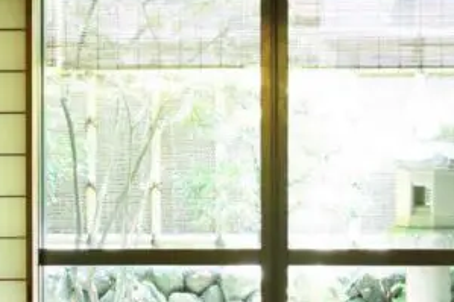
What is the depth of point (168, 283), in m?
3.723
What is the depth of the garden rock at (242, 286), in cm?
367.0
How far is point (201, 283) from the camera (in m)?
3.701
